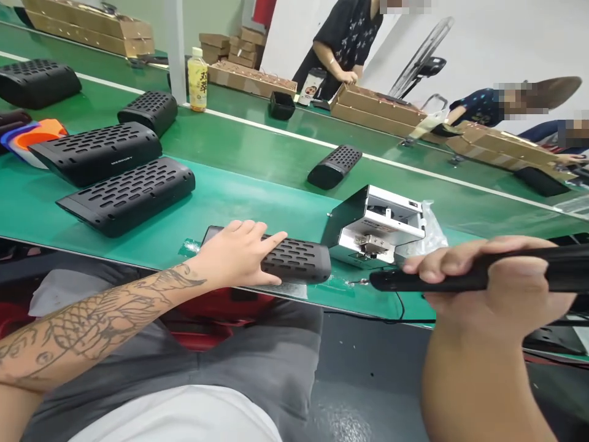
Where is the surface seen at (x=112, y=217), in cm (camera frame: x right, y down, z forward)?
(-29.0, -0.8, 25.0)

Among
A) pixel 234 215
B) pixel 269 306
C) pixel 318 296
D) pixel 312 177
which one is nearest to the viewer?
pixel 318 296

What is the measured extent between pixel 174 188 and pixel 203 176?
5.56 inches

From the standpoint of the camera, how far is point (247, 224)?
295 millimetres

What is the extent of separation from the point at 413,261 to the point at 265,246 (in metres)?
0.176

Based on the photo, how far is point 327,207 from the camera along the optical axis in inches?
23.04

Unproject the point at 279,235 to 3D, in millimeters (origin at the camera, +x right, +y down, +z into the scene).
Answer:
(-28, 34, 333)

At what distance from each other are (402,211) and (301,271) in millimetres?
297

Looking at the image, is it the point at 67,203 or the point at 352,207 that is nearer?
the point at 67,203

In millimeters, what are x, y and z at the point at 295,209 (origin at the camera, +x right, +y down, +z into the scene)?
(-2, -39, 532)

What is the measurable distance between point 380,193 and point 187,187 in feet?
1.376

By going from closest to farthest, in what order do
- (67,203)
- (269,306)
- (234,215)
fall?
(67,203) → (234,215) → (269,306)

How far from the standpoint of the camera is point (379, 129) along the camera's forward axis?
1.171 metres

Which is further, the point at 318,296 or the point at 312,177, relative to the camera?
the point at 312,177

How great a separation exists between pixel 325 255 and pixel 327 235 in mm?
161

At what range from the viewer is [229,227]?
279 mm

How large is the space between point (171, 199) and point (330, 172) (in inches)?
17.82

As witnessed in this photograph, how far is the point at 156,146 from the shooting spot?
0.411 metres

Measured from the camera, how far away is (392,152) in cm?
144.7

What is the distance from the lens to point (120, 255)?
0.292 metres

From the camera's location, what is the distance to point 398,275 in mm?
250

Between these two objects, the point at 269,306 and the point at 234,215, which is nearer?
the point at 234,215

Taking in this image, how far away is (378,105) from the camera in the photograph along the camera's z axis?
106.7 centimetres
